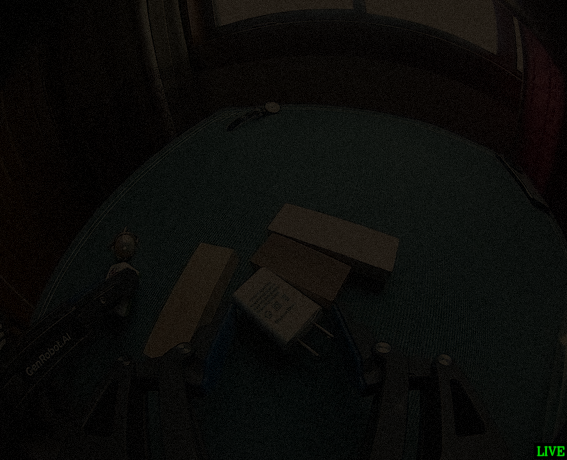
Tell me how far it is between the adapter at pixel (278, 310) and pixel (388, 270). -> 2.8 in
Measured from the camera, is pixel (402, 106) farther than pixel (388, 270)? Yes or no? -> yes
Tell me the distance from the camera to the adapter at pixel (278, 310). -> 4.3 in
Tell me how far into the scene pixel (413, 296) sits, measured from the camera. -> 5.0 in
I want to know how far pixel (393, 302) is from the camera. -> 5.0 in
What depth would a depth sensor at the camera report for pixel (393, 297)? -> 5.0 in
